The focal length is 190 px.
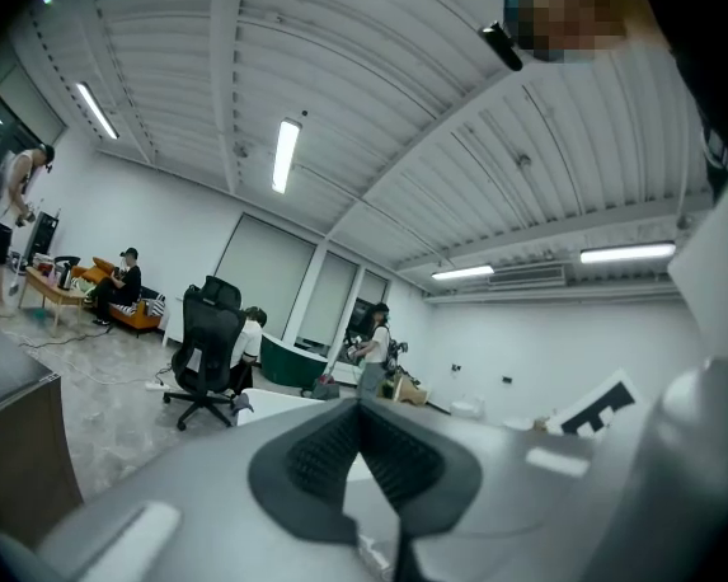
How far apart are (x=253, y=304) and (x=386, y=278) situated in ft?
9.093

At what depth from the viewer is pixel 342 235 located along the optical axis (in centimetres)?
353.1

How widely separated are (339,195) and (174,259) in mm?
2825

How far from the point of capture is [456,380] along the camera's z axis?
3.396 metres

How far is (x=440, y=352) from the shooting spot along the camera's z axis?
3.988m

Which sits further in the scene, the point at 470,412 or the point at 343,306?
the point at 343,306

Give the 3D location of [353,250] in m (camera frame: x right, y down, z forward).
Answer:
(-0.191, -0.775, 3.655)

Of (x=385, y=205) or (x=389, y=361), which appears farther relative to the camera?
(x=385, y=205)

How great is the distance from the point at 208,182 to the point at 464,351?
561.3cm

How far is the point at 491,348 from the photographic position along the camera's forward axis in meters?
3.119

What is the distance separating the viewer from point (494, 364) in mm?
2940

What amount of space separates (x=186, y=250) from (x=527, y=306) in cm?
584.1

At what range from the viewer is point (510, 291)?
287.4 centimetres

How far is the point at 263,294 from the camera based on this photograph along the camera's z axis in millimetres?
3035

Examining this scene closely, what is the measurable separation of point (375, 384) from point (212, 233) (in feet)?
11.230

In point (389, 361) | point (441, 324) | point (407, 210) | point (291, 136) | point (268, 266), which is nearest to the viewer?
point (291, 136)

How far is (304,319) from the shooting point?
11.006 feet

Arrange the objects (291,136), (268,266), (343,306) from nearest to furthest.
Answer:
(291,136) → (268,266) → (343,306)

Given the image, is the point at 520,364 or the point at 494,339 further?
the point at 494,339

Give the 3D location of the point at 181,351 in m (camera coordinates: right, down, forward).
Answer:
(-1.287, 0.410, 0.976)

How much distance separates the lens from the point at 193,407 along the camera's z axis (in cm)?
95.1

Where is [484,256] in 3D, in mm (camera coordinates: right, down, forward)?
(1932, -576, 2811)

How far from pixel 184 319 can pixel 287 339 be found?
2183 millimetres
